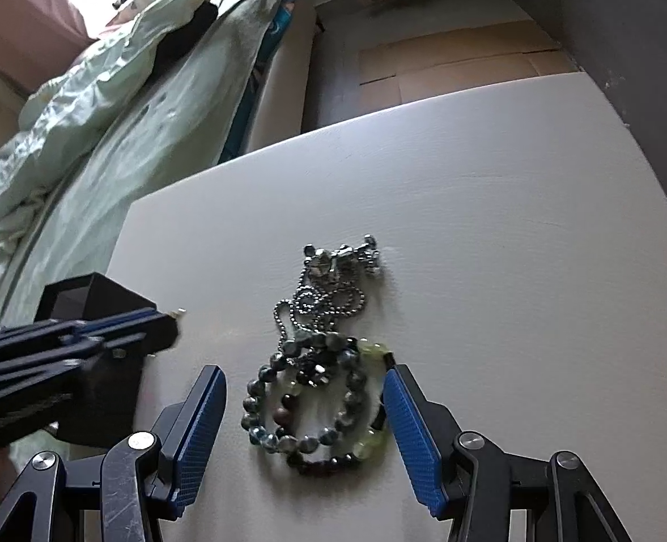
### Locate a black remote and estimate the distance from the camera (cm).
I can't answer that: there isn't a black remote in the photo.

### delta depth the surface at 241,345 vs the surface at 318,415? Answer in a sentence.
The distance from the camera to the surface at 241,345 exceeds that to the surface at 318,415 by 3.5cm.

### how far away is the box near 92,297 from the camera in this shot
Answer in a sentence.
The image puts the box near 92,297 at a depth of 18.4cm.

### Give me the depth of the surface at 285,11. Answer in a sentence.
In camera coordinates, the surface at 285,11 has a depth of 84.9cm.

